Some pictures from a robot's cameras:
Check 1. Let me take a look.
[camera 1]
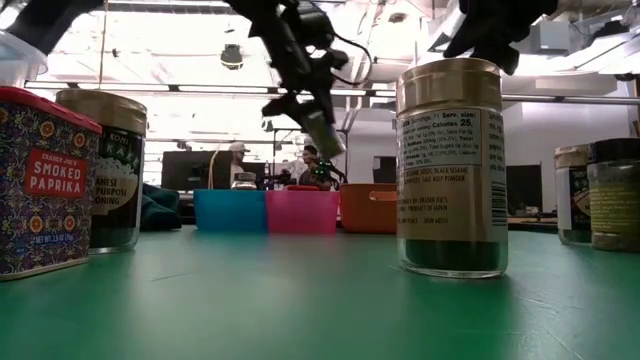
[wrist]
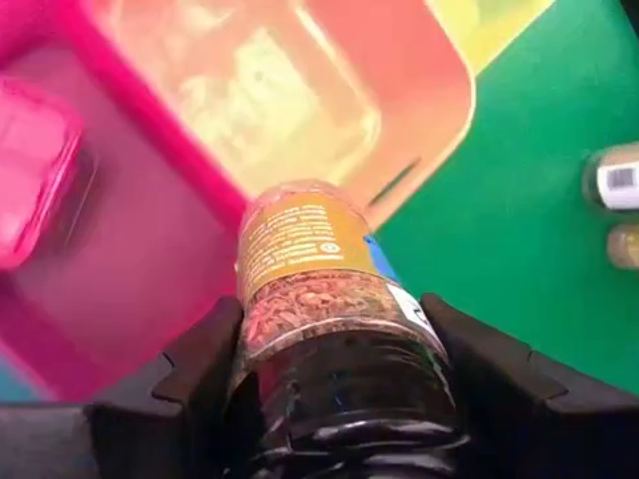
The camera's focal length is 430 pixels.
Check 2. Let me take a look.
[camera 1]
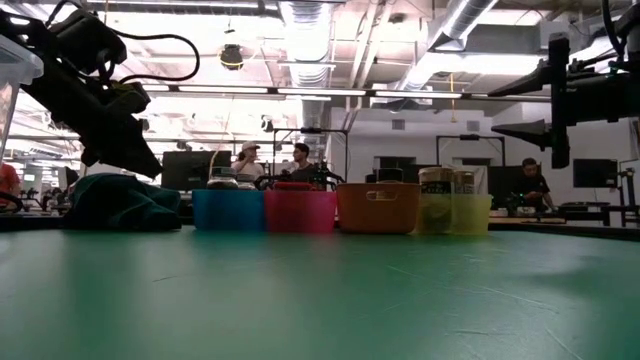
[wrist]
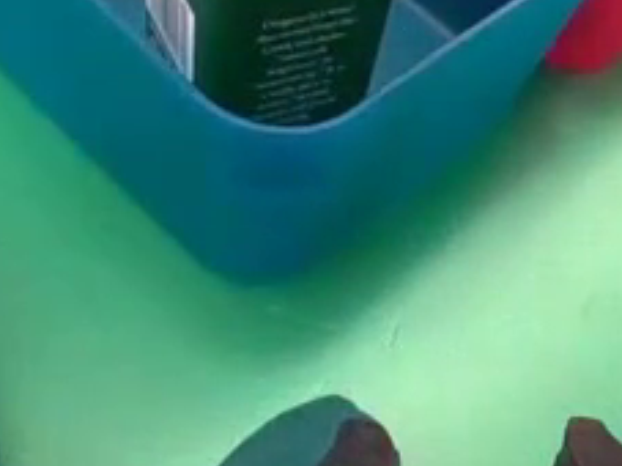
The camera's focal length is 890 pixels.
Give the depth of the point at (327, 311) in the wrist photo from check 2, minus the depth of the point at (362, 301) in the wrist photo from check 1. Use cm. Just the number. 14.0
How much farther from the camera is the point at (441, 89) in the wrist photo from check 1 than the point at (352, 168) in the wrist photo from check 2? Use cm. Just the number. 7.1
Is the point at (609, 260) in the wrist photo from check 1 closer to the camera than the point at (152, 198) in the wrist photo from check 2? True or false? false
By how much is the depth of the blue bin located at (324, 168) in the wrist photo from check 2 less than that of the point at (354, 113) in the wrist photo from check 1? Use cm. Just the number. 12.4
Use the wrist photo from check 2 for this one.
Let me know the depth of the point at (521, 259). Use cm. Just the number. 23.6
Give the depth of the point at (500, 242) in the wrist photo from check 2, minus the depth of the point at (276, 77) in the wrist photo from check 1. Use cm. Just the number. -4.3
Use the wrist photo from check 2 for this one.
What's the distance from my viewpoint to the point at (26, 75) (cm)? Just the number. 23.5
